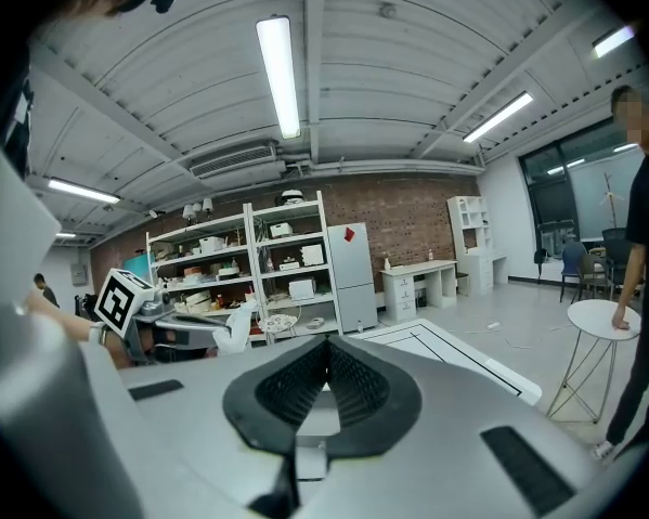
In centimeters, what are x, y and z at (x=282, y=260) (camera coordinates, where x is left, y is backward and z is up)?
(70.8, -270.5, -1.8)

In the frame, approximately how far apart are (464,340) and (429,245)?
1.932 m

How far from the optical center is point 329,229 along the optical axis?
7.031 ft

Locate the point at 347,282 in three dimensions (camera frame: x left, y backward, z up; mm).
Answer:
(-304, -2170, -306)

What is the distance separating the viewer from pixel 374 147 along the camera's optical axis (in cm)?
250.5

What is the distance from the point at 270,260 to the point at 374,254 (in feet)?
5.718

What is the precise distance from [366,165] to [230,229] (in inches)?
99.26

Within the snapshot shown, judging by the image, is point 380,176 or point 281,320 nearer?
point 281,320

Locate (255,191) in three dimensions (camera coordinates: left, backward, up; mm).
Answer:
(1253, -2714, 1225)

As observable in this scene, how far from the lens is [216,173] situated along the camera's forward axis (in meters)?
2.086

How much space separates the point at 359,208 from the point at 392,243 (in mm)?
874

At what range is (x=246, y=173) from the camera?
87.44 inches

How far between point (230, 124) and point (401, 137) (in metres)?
2.550

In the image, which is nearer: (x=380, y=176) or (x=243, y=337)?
(x=243, y=337)

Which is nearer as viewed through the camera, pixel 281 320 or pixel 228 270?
pixel 281 320

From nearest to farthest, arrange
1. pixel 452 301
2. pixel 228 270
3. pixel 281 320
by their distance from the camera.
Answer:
pixel 281 320
pixel 228 270
pixel 452 301

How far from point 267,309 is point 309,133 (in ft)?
8.284

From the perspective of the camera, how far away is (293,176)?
2592 millimetres

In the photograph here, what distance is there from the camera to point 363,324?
218.6 cm

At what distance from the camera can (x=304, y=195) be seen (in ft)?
9.008

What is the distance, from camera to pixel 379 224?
110.62 inches

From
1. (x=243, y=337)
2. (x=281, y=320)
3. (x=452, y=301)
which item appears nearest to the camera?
(x=243, y=337)

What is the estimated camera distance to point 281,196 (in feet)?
6.823
